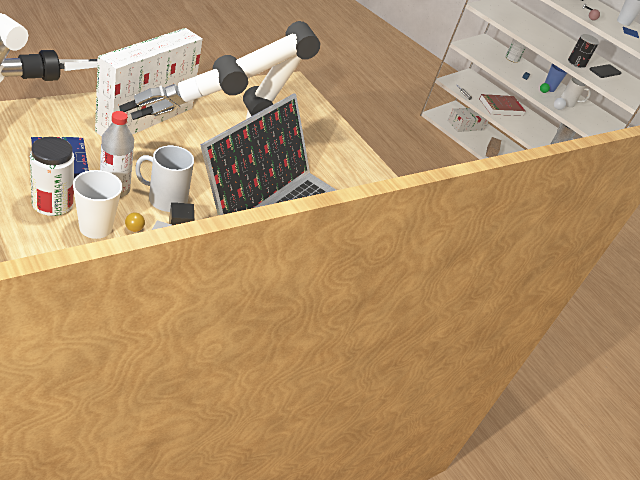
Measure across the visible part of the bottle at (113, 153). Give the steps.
Actual span ≈ 6.1 cm
Edge pixels: (101, 153), (132, 154)
Span in the image = √((132 − 101)² + (154 − 153)²) = 31 px
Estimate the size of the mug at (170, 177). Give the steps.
Actual span ≈ 12.1 cm
Edge pixels: (157, 150), (183, 202)
Span in the image = √((183 − 157)² + (202 − 150)²) = 58 px
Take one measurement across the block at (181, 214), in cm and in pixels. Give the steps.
Actual span ≈ 5.1 cm
Edge pixels: (169, 214), (194, 214)
Span in the image = 194 − 169 = 25 px
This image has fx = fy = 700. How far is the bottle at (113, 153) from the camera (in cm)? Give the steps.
Distance = focal length × actual span / span in the image = 700 × 6.1 / 31 = 137.7 cm
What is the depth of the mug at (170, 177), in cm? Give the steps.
Distance = focal length × actual span / span in the image = 700 × 12.1 / 58 = 146.0 cm
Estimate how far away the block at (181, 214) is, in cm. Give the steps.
Distance = focal length × actual span / span in the image = 700 × 5.1 / 25 = 142.8 cm
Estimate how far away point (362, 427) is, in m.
1.32
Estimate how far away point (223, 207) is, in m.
1.47
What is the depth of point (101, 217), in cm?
135.6
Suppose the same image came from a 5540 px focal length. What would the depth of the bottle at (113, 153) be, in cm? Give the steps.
Distance = focal length × actual span / span in the image = 5540 × 6.1 / 31 = 1090.1 cm
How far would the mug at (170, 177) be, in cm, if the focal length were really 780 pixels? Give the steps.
Distance = focal length × actual span / span in the image = 780 × 12.1 / 58 = 162.7 cm
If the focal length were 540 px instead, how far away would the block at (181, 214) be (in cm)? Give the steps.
Distance = focal length × actual span / span in the image = 540 × 5.1 / 25 = 110.2 cm
